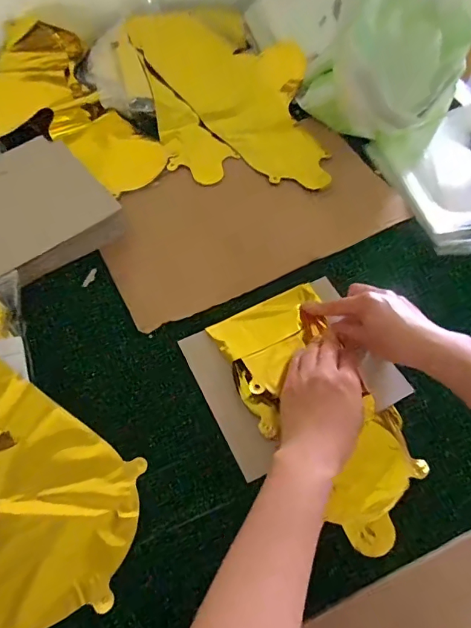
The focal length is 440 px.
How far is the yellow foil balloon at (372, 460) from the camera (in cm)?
43.4
